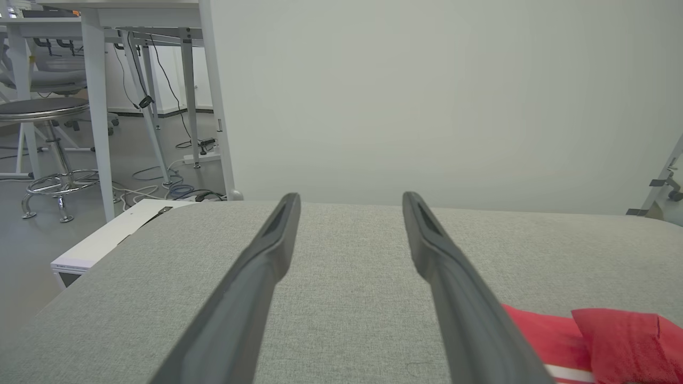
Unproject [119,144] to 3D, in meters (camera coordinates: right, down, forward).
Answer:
(-1.748, -0.306, 1.999)

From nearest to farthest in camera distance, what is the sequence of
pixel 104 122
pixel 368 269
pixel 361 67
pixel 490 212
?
1. pixel 368 269
2. pixel 490 212
3. pixel 361 67
4. pixel 104 122

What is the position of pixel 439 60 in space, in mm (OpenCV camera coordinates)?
(223, -281, 590)

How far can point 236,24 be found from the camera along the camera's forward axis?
597mm

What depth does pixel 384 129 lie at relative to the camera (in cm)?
67.2

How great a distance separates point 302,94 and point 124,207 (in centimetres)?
109.1

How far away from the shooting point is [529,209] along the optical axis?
2.390ft

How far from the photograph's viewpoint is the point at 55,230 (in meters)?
1.006

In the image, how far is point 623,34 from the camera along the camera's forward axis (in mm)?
526

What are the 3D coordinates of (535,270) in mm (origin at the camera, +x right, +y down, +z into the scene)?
(259, 118, 341)

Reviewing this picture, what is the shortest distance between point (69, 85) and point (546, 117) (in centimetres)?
311.9

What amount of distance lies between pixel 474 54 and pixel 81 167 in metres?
2.328

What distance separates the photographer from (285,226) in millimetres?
86

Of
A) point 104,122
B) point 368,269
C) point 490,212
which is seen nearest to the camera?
point 368,269

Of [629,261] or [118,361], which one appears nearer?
[118,361]

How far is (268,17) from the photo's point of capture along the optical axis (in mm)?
585

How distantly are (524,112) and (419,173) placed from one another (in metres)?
0.287

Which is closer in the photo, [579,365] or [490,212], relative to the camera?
[579,365]

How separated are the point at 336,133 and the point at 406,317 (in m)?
0.504

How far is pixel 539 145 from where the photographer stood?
0.650 m

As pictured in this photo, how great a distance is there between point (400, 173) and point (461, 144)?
0.171 m

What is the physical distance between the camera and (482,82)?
60.1cm
